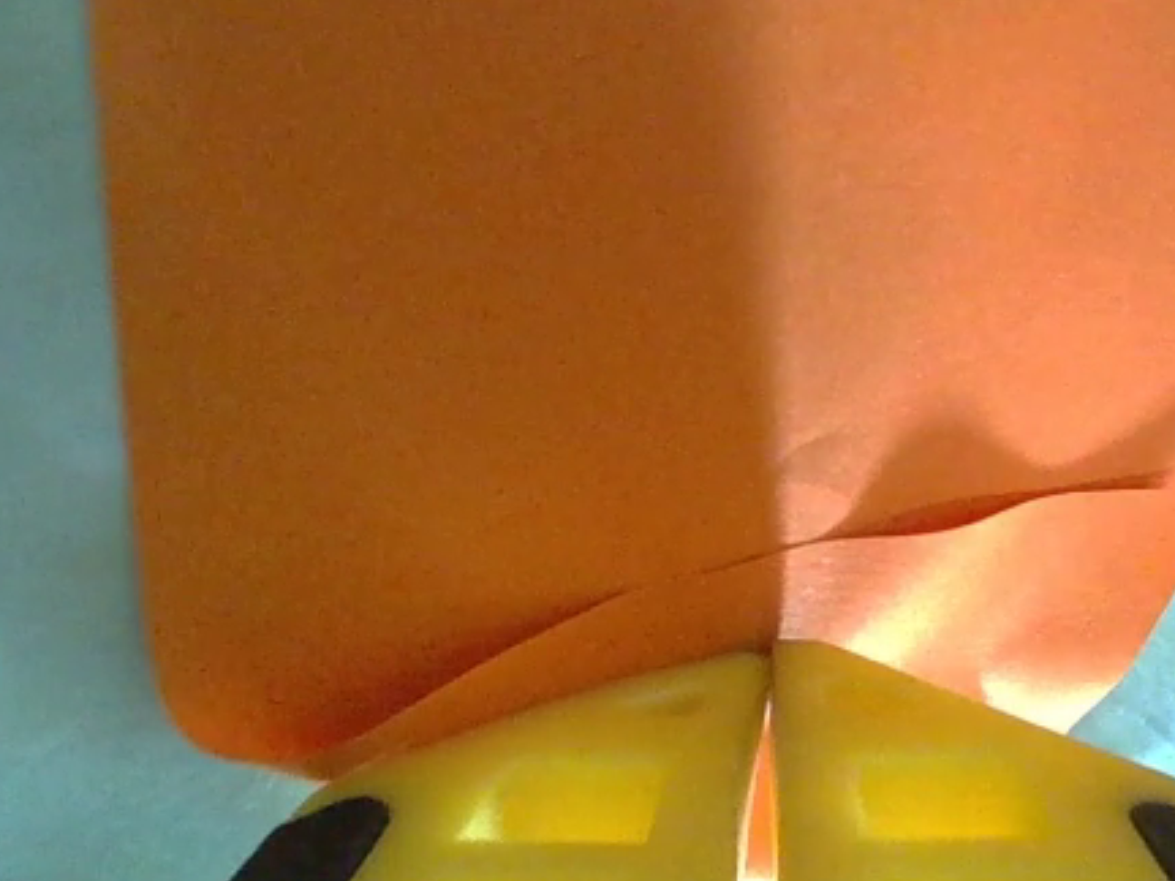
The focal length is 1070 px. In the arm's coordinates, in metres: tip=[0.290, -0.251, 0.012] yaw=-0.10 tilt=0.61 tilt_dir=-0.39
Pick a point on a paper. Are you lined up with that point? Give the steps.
Paper: at (711, 129)
Spot straight below the gripper: (755, 690)
Gap right in the image ≈ -0.005 m
Gap up in the image ≈ 0.056 m
Image right, in the arm's axes = (cos(yaw), sin(yaw)) = (cos(-0.10), sin(-0.10)) = (0.995, -0.100)
Image up, in the arm's axes = (-sin(yaw), cos(yaw)) = (0.100, 0.995)
Move = gap right · image right + gap up · image up = -0.005 · (0.995, -0.100) + 0.056 · (0.100, 0.995) = (0.001, 0.056) m
Target = tip + move = (0.290, -0.251) + (0.001, 0.056) = (0.291, -0.195) m
Length of the move = √(0.001² + 0.056²) = 0.056 m
Lined up (within 0.02 m)? 0.056 ≥ 0.02, so no
